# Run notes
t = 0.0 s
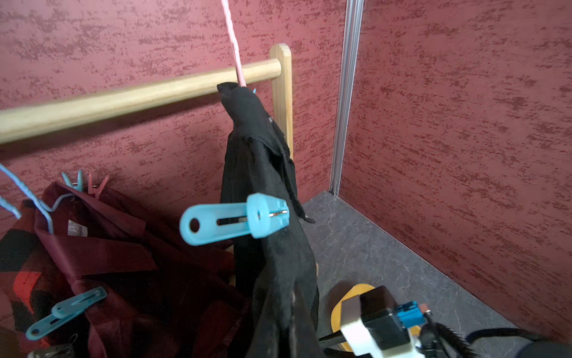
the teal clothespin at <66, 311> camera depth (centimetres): 17.6
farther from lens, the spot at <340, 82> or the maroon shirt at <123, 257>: spot at <340, 82>
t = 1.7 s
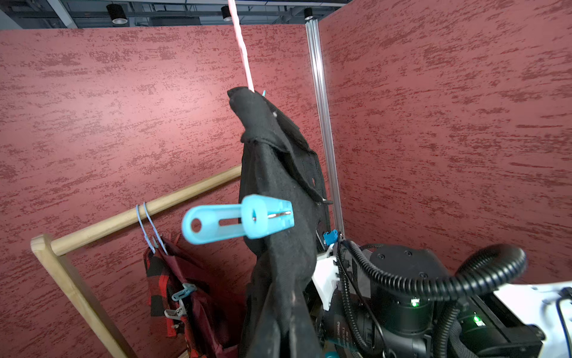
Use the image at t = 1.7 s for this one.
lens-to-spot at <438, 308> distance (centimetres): 18.5
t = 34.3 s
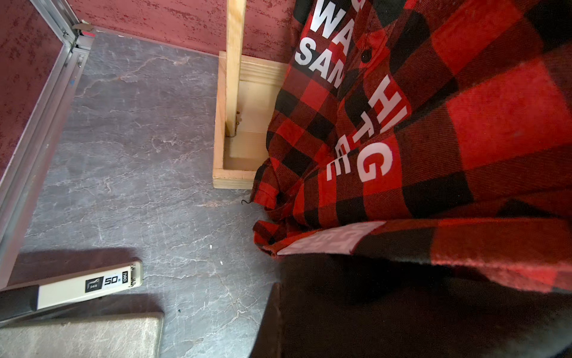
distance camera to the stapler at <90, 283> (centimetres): 23.6
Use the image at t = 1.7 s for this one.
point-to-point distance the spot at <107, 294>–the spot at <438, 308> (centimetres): 76.0
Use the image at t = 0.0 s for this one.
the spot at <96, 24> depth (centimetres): 31.5
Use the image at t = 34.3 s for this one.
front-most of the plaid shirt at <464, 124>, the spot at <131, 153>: plaid shirt at <464, 124>
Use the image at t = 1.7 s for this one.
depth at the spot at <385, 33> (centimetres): 62.2
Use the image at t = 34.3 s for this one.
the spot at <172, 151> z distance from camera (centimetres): 34.8
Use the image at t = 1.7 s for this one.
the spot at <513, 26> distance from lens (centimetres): 42.7
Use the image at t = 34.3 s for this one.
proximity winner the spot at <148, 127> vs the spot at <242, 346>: spot at <242, 346>
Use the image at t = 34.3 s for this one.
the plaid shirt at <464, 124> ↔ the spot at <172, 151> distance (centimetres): 37.6
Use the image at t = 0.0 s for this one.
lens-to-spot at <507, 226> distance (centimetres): 48.5
